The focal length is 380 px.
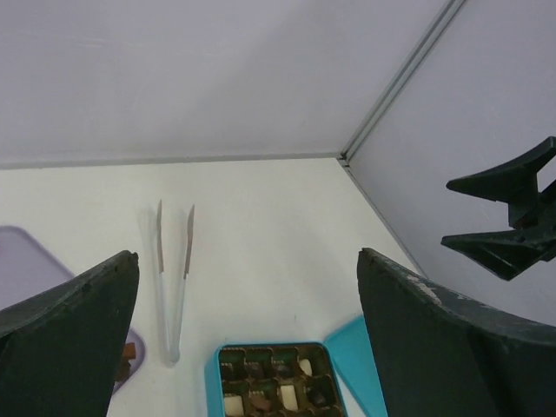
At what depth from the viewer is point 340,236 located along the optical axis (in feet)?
2.782

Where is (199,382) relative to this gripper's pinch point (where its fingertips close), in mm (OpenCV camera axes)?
(-100, 228, 374)

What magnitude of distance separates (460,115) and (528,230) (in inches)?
21.42

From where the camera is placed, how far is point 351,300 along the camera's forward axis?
738 millimetres

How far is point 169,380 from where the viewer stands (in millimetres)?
508

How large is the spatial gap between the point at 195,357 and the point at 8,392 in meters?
0.518

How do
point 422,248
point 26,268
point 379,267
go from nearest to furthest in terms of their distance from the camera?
point 379,267 → point 26,268 → point 422,248

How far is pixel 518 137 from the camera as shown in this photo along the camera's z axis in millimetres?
775

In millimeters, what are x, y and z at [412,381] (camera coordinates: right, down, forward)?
(35, 46, 101)

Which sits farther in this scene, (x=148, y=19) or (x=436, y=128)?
(x=436, y=128)

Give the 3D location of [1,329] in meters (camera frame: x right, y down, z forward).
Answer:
(-0.055, 0.024, 0.070)

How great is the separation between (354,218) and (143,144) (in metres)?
0.507

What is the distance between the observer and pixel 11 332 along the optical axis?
0.069m

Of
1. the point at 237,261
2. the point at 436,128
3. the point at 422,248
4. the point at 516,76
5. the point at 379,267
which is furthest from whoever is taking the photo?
the point at 422,248

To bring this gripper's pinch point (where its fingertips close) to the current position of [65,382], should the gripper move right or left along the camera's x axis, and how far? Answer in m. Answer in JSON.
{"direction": "left", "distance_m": 0.039}

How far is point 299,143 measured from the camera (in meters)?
0.988

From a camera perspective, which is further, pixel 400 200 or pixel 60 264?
pixel 400 200

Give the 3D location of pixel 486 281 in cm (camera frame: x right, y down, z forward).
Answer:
(45.8, 16.0, 85.4)

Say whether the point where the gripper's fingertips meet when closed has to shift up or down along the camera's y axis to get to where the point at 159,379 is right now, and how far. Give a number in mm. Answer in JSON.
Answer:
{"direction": "down", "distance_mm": 216}

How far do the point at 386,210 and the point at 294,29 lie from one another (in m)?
0.556

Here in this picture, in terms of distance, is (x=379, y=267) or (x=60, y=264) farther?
(x=60, y=264)

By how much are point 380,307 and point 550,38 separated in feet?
2.700

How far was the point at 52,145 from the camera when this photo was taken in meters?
0.646

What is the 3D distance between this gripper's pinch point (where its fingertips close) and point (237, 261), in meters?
0.547

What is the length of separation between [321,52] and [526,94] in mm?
404

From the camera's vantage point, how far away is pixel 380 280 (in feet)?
0.409

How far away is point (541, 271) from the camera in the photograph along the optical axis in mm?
767
